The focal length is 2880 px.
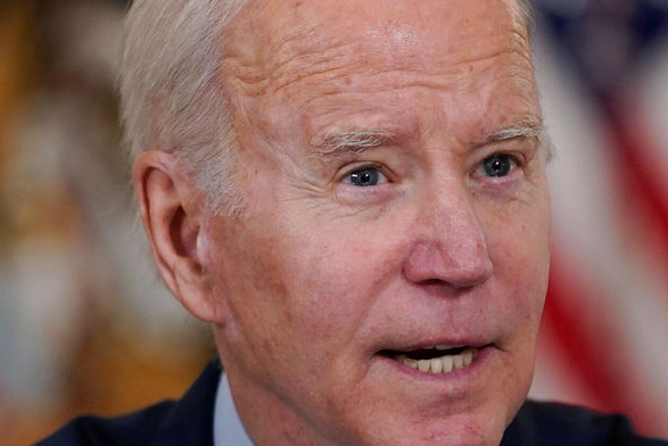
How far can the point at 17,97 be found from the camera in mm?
6698

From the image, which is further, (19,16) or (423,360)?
(19,16)

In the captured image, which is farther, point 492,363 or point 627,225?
point 627,225

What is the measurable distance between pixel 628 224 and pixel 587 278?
19cm

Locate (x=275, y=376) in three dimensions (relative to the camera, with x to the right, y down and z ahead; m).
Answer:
(-0.07, 0.18, 3.44)

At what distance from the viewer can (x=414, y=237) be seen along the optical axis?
3.20 metres

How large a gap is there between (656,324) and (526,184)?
3.49 m

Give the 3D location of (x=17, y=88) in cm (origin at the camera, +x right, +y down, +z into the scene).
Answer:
(-73, -31, 670)

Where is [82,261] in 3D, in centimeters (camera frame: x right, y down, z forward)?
(-58, 9, 667)

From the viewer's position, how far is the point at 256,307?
11.3 ft

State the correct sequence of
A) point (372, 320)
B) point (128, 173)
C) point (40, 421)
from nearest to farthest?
point (372, 320) → point (128, 173) → point (40, 421)

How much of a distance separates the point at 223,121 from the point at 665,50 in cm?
352

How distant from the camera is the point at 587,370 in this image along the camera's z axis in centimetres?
674

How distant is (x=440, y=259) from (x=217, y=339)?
654 mm

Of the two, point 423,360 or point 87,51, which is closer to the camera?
point 423,360

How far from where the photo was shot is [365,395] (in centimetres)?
326

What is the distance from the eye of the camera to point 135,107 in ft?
12.6

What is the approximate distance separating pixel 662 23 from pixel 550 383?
92 cm

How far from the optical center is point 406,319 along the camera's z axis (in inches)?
126

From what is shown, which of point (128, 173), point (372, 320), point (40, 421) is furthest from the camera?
point (40, 421)

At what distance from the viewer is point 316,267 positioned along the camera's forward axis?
3269 mm

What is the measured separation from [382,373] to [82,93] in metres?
3.58

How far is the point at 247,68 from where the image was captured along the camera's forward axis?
134 inches
